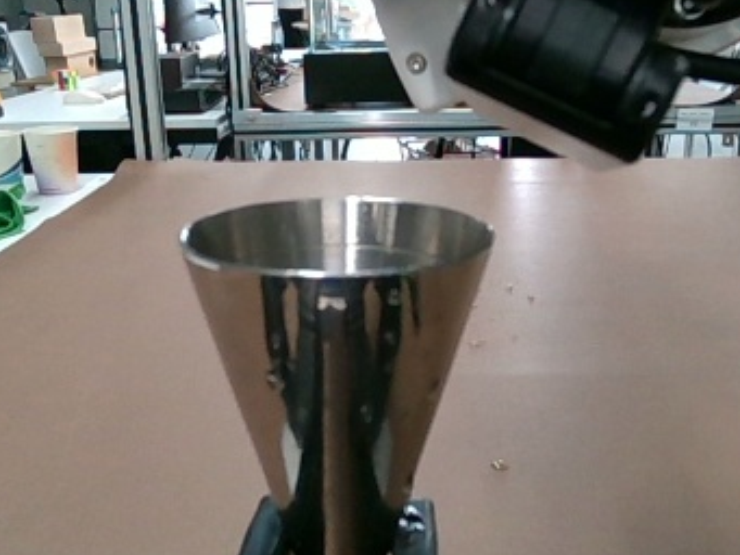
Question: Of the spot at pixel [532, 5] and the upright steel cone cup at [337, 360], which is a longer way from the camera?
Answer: Farther: the spot at pixel [532, 5]

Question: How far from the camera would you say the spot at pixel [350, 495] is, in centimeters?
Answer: Its depth is about 12.7 centimeters.

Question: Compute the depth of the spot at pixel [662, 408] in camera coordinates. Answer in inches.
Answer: The spot at pixel [662, 408] sits about 20.3 inches away.

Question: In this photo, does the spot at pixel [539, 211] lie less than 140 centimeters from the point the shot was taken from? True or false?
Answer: True.

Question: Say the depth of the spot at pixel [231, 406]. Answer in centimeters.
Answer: Its depth is about 53.7 centimeters.

